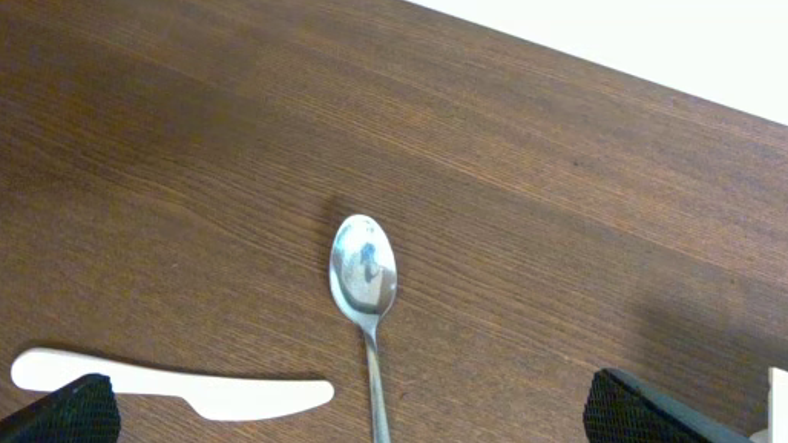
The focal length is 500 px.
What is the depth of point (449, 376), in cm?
29.0
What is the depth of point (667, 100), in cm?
39.1
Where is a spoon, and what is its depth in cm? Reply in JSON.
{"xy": [362, 258], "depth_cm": 29.6}
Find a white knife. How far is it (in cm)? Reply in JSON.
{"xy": [229, 399], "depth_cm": 27.6}
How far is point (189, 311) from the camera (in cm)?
29.8
